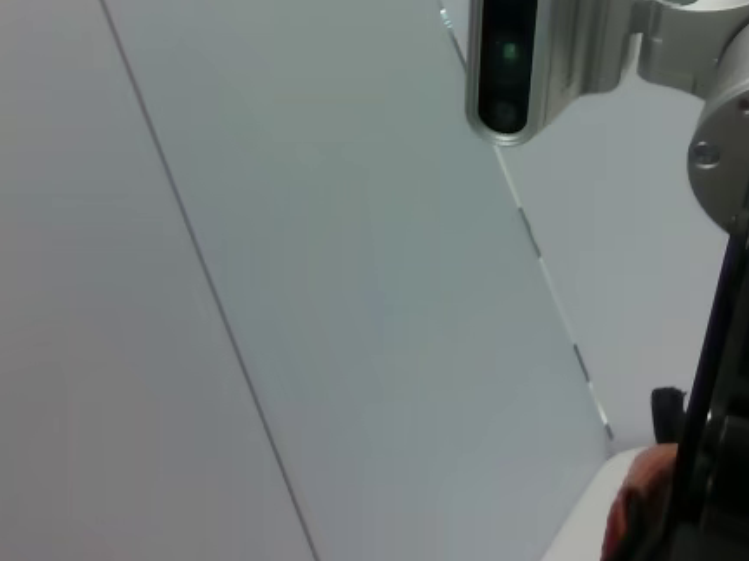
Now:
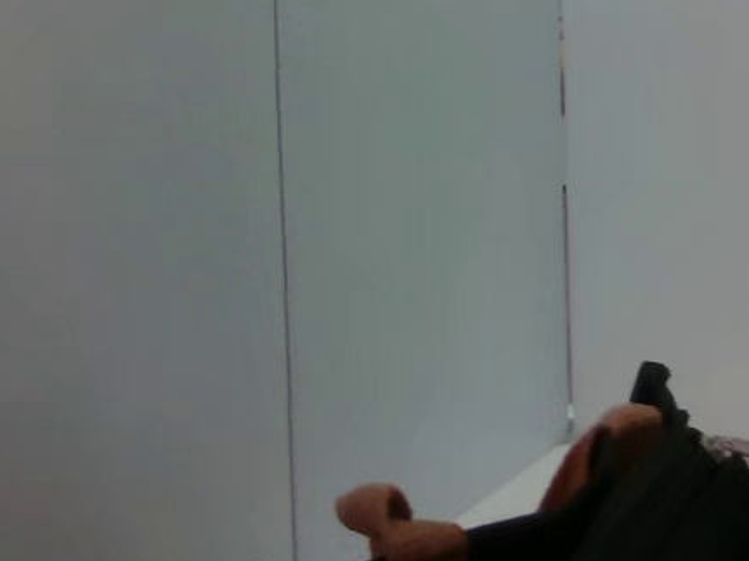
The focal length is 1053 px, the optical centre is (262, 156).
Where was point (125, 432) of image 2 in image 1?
out of view
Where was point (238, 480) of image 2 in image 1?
out of view
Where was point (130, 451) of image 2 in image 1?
out of view
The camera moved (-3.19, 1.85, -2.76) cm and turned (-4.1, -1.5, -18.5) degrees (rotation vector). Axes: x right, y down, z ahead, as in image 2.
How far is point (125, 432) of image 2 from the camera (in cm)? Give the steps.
Same point in image 1: out of view, so can't triangulate
Depth by eye ≈ 50.4 cm
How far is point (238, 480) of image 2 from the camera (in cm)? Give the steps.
Same point in image 1: out of view, so can't triangulate
Depth by eye ≈ 57.0 cm
